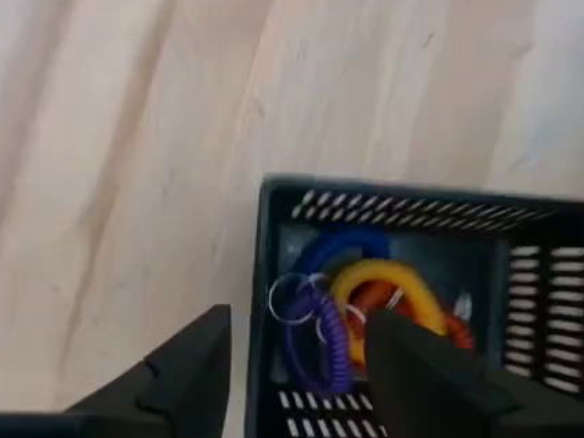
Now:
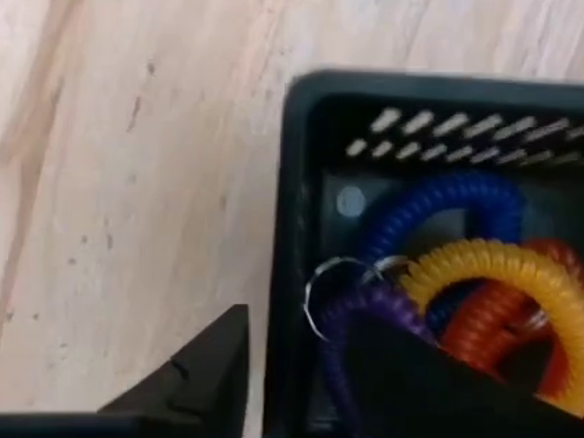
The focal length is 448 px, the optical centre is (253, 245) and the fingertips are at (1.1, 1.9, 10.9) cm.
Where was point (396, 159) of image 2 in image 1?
[319, 219]
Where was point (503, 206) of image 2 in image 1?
[378, 244]
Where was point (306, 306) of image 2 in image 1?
[270, 302]
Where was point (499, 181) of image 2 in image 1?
[375, 231]
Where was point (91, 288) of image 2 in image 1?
[133, 301]
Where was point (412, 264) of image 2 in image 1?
[326, 278]
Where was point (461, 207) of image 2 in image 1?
[357, 245]
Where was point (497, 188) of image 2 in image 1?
[374, 235]
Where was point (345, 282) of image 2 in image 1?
[292, 288]
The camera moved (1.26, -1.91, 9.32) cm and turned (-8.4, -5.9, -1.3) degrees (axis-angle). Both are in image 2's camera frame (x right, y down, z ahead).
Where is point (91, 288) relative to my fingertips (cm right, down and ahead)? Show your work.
Match in image 1: (133, 301)
Lens distortion: small
Corrected for the turn = (133, 301) rotated by (8.4, 5.9, 1.3) degrees = (182, 232)
Disparity in x = 182 - 91 = 91 px
Pixels from centre = 182 - 253 = -71 px
Depth = (focal length * move right - pixels from centre * move ahead) / disparity = (448 * 1.26 - (-71) * 9.32) / 91 = (564.48 - (-661.72)) / 91 = 1226.2 / 91 = 13.5 cm
Right of the camera = (x - centre x) * depth / focal length = (91 - 253) * 13.5 / 448 = -4.9 cm
Down from the camera = (y - centre y) * depth / focal length = (288 - 245) * 13.5 / 448 = 1.3 cm
Offset = (right, down, depth) - fingertips = (-4.9, 1.3, 13.5) - (1.1, 1.9, 10.9) = (-6.0, -0.6, 2.6) cm
Would the fingertips close on that exact spot? no
